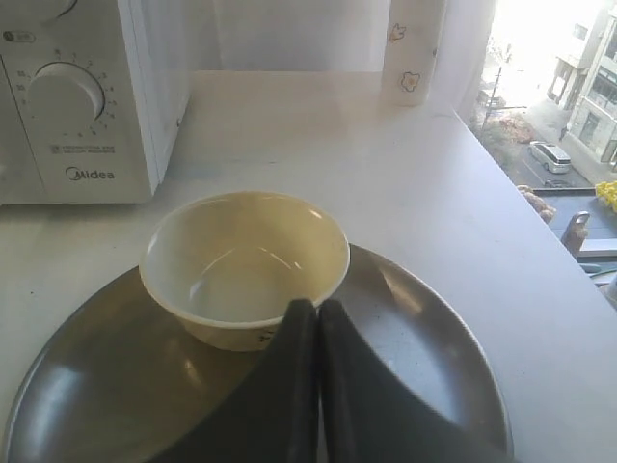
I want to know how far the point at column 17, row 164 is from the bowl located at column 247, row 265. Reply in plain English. Straight line: 20.1 centimetres.
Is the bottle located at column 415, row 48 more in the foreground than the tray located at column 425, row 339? Nope.
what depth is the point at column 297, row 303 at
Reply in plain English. I'd estimate 11.4 centimetres.
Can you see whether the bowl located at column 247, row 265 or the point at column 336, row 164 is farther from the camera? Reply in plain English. Farther: the point at column 336, row 164
